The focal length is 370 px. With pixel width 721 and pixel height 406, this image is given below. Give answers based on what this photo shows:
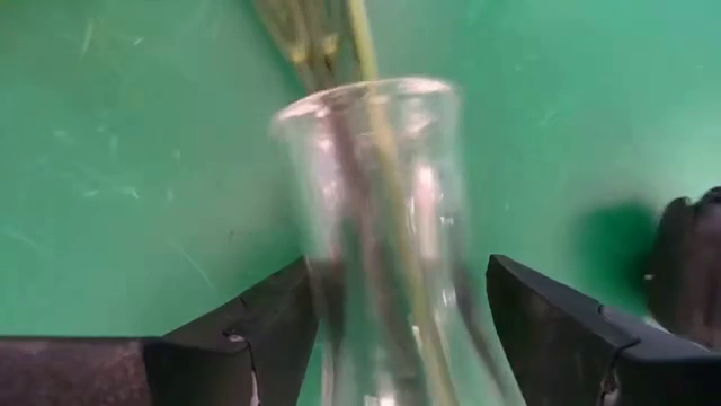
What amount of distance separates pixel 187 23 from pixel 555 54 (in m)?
0.11

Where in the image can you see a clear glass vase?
(377, 226)

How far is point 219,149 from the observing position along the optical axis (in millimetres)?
101

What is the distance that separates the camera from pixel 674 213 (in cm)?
11.1

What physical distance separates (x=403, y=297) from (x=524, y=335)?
0.110 feet

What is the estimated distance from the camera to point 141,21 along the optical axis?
9.9 cm

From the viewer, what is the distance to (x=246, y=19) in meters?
0.10

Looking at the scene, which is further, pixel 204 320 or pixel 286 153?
pixel 286 153

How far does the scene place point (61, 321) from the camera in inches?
3.72

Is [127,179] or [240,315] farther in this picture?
[127,179]

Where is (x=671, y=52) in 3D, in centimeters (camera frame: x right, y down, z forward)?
(10.3, -5.1, 12.0)

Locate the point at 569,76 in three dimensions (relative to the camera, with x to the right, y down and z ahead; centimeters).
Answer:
(6.6, -4.2, 11.5)

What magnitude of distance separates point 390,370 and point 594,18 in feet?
0.42

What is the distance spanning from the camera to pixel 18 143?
9.4cm

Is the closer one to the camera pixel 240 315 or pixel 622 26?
pixel 240 315

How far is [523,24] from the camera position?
11.4 centimetres

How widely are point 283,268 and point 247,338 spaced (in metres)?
0.03

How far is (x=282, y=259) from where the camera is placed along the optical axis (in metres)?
0.10
